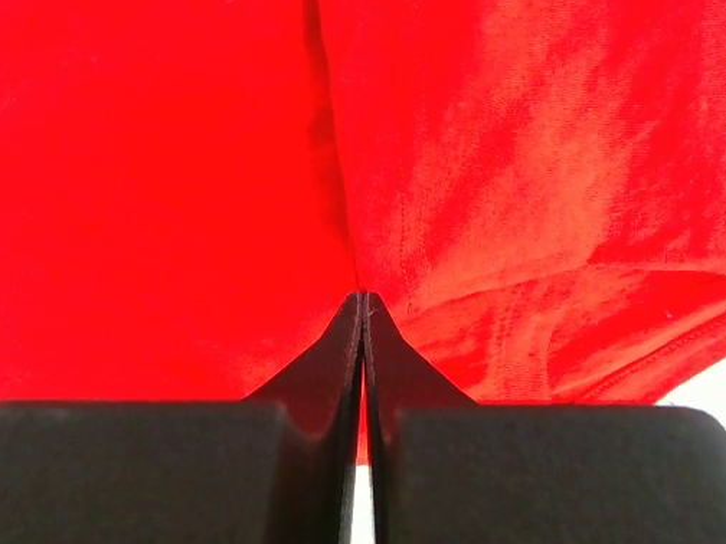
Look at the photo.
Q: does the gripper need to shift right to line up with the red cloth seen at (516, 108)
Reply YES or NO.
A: YES
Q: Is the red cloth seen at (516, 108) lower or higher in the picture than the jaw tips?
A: In the picture, the red cloth seen at (516, 108) appears higher than the jaw tips.
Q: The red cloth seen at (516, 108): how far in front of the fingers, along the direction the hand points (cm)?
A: I'd say 3.5 centimetres.
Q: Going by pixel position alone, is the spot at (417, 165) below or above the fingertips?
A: The spot at (417, 165) appears above the fingertips in the photo.
